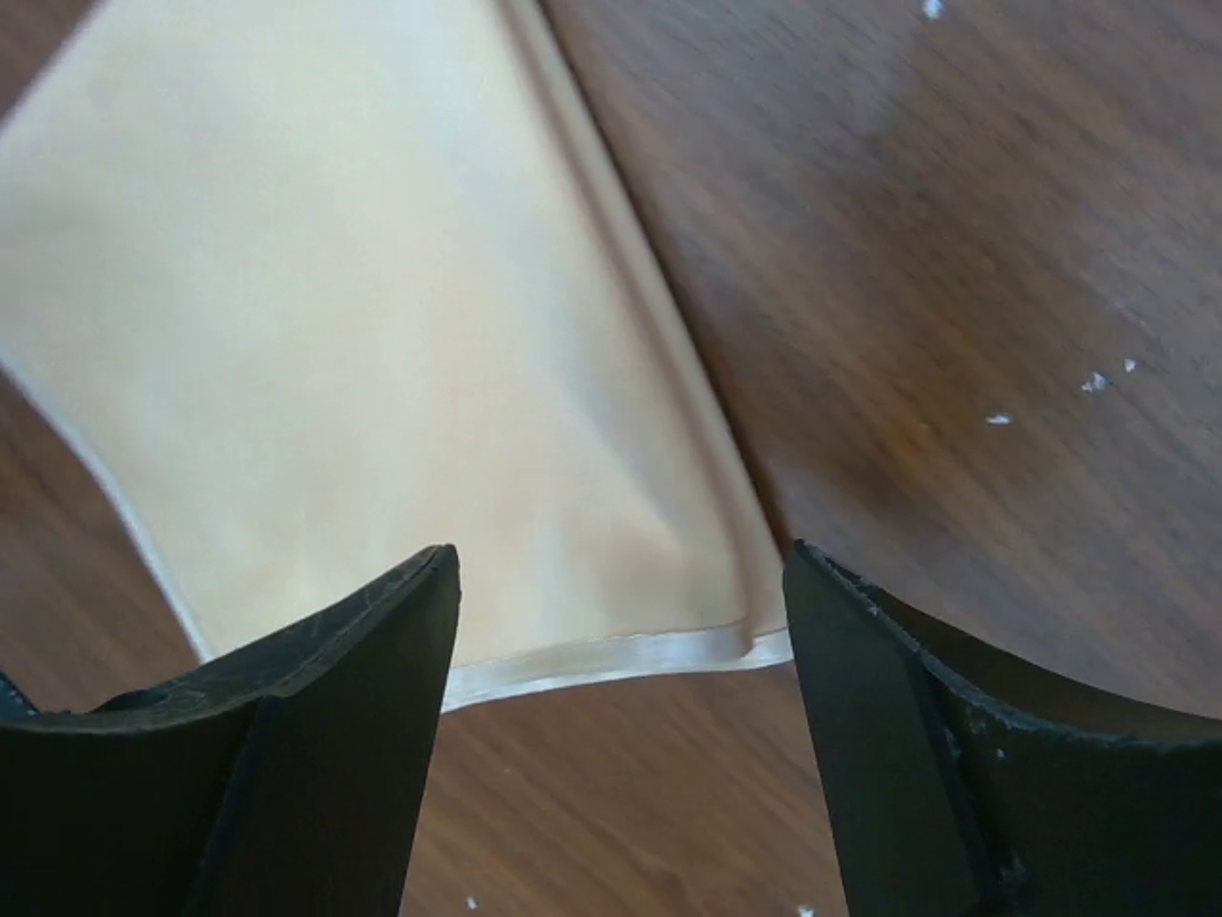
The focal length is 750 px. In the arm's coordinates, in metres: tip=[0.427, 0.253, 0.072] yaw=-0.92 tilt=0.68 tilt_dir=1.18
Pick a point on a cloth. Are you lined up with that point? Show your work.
Cloth: pixel (337, 306)
Spot straight below the gripper: (704, 476)
Error right in the image ≈ -0.120 m
Error up in the image ≈ 0.041 m
Image right, in the arm's axes = (cos(yaw), sin(yaw)) = (cos(-0.92), sin(-0.92)) = (0.606, -0.796)
Image up, in the arm's axes = (-sin(yaw), cos(yaw)) = (0.796, 0.606)
Move = error right × image right + error up × image up = -0.120 × (0.606, -0.796) + 0.041 × (0.796, 0.606) = (-0.040, 0.120) m
New position = tip + move = (0.427, 0.253) + (-0.040, 0.120) = (0.387, 0.373) m
Length of the move = √((-0.040)² + 0.120²) = 0.126 m
Lined up (within 0.02 m)? 0.126 ≥ 0.02, so no
